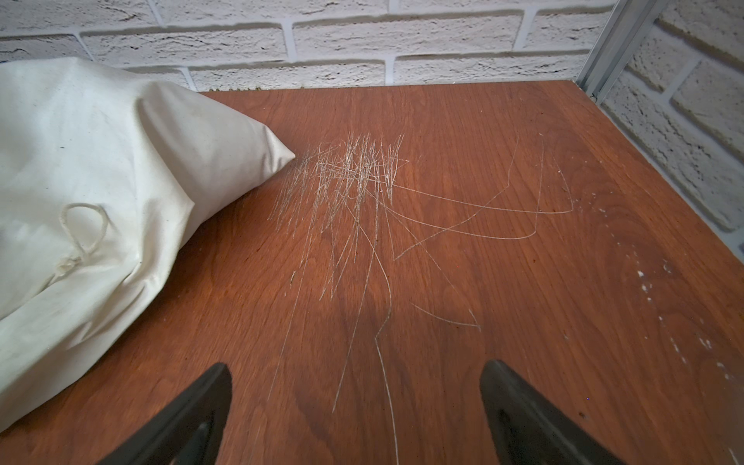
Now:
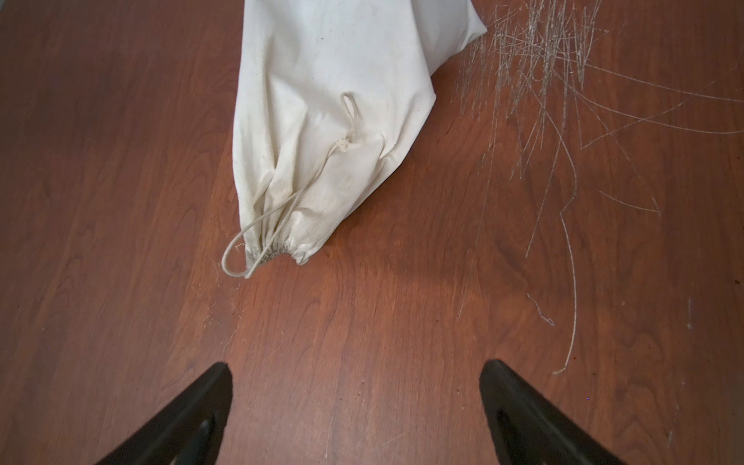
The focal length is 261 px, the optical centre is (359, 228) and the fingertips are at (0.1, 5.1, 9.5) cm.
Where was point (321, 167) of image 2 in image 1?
[29, 299]
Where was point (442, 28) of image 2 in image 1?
[219, 145]
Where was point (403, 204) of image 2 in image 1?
[183, 345]
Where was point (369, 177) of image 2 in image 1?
[89, 310]
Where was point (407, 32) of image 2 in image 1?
[133, 137]
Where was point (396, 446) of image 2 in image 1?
out of view
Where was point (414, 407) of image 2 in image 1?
out of view
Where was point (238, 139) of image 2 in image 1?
out of view
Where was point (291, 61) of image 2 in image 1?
[10, 168]
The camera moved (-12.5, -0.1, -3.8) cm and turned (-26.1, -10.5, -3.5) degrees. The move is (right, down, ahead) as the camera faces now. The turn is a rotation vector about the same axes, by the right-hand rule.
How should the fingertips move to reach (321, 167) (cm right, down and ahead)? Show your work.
Same point in image 1: (29, 299)
Lens distortion: small
Without the rotation = (29, 299) rotated by (26.1, 10.5, 3.5) degrees = (131, 160)
Parallax in x = 131 − 321 = -190 px
Pixels from centre = 131 − 359 = -228 px
Depth = (focal length × move right − pixels from centre × move ahead) / parallax = (261 × (-12.5) − (-228) × (-3.8)) / (-190) = (-3262.5 − 866.4) / (-190) = -4128.9 / (-190) = 21.7 cm
Right of the camera ≈ -3.1 cm
Down from the camera ≈ -4.7 cm
From the fingertips = (right, down, depth) − fingertips = (-3.1, -4.7, 21.7) − (0.1, 5.1, 9.5) = (-3.2, -9.8, 12.2) cm
Is that point where the fingertips would close? no
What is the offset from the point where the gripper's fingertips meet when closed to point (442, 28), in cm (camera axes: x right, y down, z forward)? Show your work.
Same point in image 1: (219, 145)
Lens distortion: small
Without the rotation = (219, 145) rotated by (26.1, 10.5, 3.5) degrees = (255, -15)
Parallax in x = 255 − 442 = -187 px
Pixels from centre = 255 − 359 = -104 px
Depth = (focal length × move right − pixels from centre × move ahead) / parallax = (261 × (-12.5) − (-104) × (-3.8)) / (-187) = (-3262.5 − 395.2) / (-187) = -3657.7 / (-187) = 19.6 cm
Right of the camera ≈ 6.3 cm
Down from the camera ≈ -14.0 cm
From the fingertips = (right, down, depth) − fingertips = (6.3, -14.0, 19.6) − (0.1, 5.1, 9.5) = (6.2, -19.1, 10.1) cm
Is that point where the fingertips would close? no
